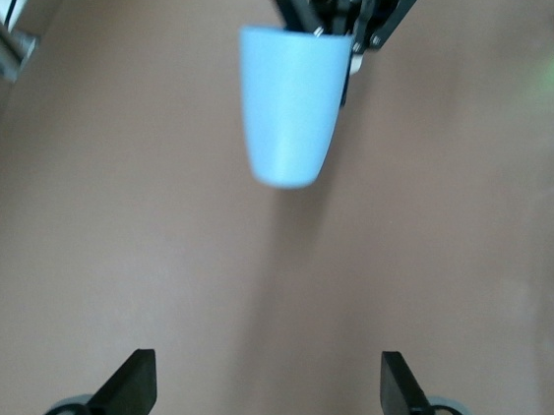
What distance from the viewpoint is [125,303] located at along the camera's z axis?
1.701ft

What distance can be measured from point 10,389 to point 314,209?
18.04 inches

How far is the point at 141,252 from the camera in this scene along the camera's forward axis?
537 mm

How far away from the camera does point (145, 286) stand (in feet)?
1.731

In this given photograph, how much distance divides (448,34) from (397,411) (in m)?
0.783

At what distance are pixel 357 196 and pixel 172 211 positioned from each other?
0.943ft

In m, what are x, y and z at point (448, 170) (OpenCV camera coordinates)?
(0.300, -0.065, 0.654)

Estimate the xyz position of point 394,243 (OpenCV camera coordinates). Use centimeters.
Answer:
(18.9, 5.8, 60.5)

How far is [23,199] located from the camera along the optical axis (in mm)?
528

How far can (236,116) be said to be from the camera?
0.609m

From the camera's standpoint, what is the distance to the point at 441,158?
65.7cm

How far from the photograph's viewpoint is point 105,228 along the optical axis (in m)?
0.537

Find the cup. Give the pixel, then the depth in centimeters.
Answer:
(292, 105), 31.3 centimeters

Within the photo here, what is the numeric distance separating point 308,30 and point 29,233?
446 mm

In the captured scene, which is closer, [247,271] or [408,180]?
[247,271]

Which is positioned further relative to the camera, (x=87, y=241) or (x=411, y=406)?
(x=87, y=241)

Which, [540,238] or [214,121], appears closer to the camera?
[214,121]

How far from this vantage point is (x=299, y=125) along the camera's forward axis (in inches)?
12.61
